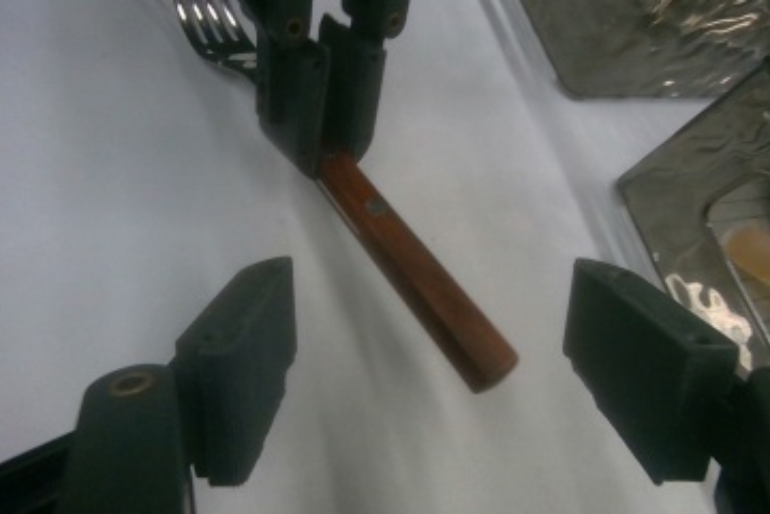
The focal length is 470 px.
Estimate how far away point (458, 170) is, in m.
0.196
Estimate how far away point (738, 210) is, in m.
0.235
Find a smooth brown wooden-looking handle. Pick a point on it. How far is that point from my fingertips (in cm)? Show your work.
Where the fingertips would meet: pixel (425, 293), depth: about 11.2 cm
Smooth brown wooden-looking handle: pixel (482, 356), depth: about 12.0 cm
Ahead = object depth - fingertip depth = 12.0 - 11.2 = 0.8 cm
Right of the fingertips: about 1.5 cm
Down from the fingertips: about 1.7 cm
Straight-line distance = sqrt(ahead^2 + right^2 + down^2) = sqrt(0.8^2 + 1.5^2 + 1.7^2) = 2.4 cm
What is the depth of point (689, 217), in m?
0.184
